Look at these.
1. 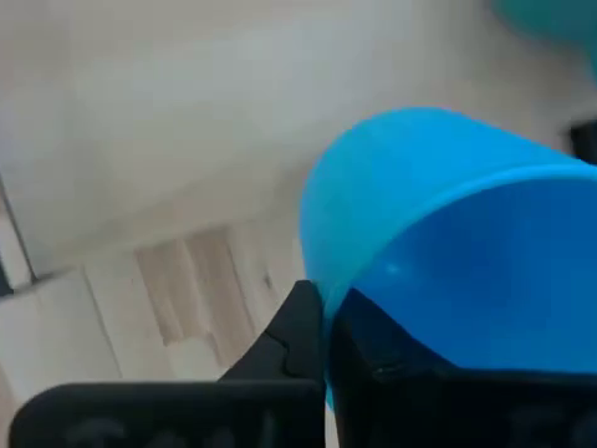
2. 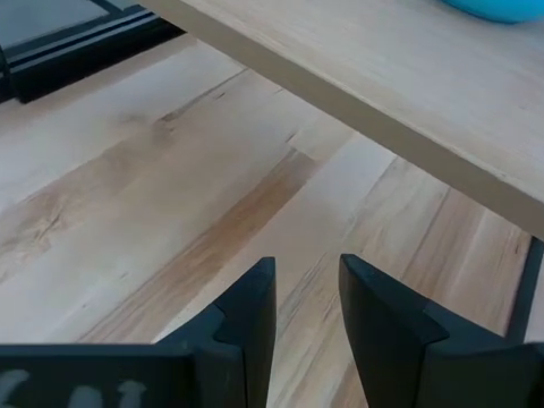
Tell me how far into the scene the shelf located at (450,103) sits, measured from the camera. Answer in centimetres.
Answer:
13.0
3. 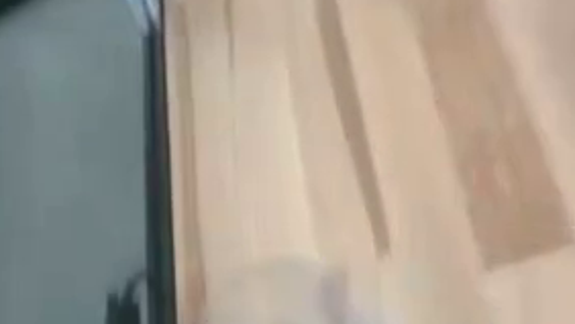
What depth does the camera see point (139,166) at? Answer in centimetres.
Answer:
48.5
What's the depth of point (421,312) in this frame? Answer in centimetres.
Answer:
32.7
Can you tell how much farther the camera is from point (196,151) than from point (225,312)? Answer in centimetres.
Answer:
7.6
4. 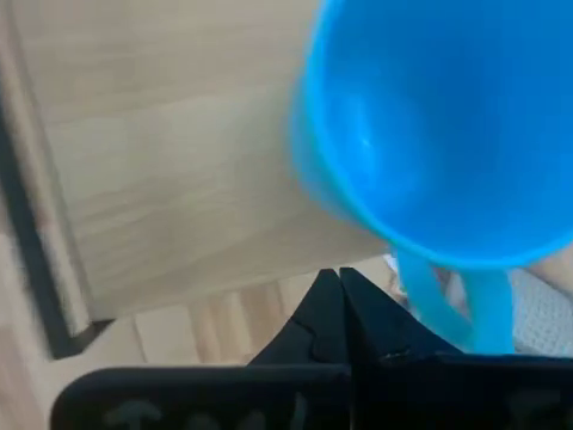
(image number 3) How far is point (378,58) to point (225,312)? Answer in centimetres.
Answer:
18.3
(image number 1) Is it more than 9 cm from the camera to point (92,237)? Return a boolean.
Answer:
true
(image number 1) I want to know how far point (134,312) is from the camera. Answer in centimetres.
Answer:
34.0
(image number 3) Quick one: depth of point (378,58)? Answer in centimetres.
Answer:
42.2
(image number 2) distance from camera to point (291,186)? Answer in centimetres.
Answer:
29.3
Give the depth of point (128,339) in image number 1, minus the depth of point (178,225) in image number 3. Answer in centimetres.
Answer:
-9.6
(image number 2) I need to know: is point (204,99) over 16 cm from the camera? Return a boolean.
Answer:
true
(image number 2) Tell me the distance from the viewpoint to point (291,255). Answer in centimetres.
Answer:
25.3
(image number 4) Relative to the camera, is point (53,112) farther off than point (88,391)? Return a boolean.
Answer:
true
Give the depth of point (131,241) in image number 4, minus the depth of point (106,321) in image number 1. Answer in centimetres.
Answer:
-16.4
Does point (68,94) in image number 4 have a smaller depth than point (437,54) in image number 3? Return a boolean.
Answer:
true
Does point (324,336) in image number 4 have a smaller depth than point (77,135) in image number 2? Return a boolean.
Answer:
true
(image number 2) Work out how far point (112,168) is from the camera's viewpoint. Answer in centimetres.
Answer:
27.2
